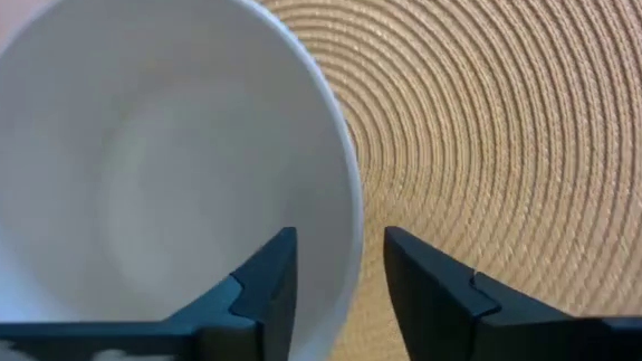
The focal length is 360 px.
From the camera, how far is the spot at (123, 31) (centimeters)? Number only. 14.6
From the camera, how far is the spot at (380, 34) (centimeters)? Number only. 16.9
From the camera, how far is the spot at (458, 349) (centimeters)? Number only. 6.6
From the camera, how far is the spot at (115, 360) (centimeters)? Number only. 3.3
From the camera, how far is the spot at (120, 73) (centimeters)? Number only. 16.5
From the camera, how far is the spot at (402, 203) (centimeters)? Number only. 16.8
